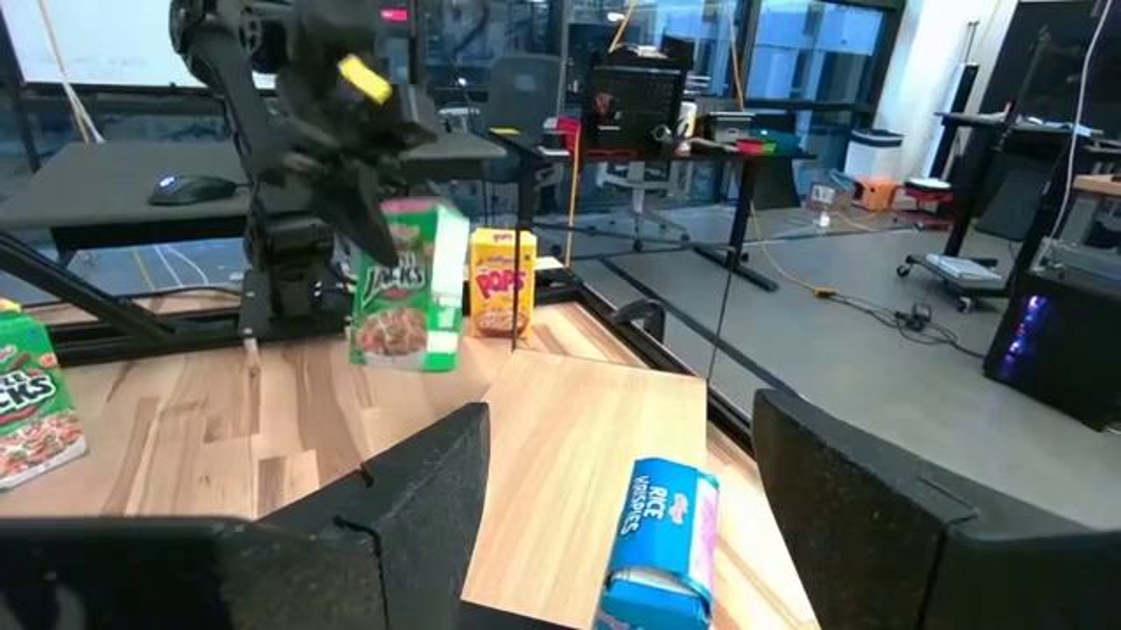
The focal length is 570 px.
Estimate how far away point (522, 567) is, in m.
0.343
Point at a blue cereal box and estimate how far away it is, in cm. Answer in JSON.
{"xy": [655, 597], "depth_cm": 18.3}
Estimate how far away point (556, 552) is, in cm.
35.6
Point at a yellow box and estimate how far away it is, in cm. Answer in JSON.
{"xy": [493, 242], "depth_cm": 66.5}
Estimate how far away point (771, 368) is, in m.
2.510
